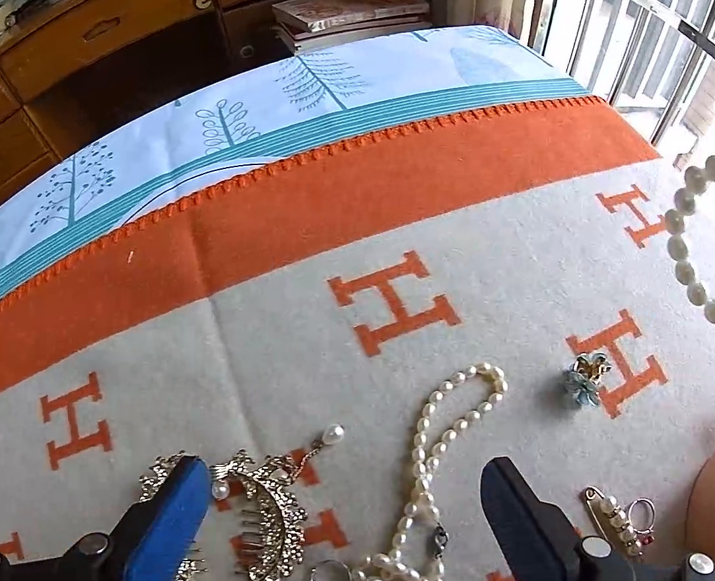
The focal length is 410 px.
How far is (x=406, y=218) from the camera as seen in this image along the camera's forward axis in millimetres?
211

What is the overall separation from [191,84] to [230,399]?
104.2 centimetres

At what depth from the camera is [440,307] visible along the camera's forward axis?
184mm

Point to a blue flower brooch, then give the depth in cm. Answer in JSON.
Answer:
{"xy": [584, 381], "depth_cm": 14.9}

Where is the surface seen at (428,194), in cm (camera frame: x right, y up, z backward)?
(3.9, 5.4, -21.9)

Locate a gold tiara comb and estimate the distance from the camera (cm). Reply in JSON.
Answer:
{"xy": [267, 516], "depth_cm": 13.9}

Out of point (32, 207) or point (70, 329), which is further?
point (32, 207)

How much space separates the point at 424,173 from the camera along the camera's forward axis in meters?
0.228

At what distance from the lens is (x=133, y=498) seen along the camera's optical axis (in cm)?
14.4

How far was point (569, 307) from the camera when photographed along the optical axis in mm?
182

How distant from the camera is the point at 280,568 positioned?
0.419 ft

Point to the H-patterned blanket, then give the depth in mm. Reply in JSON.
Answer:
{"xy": [277, 338], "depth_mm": 180}

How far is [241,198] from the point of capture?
0.225 metres

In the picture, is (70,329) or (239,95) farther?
(239,95)

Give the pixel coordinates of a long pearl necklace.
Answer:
(429, 503)

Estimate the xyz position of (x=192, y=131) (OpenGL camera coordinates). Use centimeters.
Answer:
(-11.9, 12.3, -27.0)

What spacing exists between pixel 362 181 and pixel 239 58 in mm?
829

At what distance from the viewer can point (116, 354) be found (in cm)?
18.0

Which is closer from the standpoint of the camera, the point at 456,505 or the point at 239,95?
the point at 456,505

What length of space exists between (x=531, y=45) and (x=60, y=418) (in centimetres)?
99.6

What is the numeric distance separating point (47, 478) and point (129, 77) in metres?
1.025
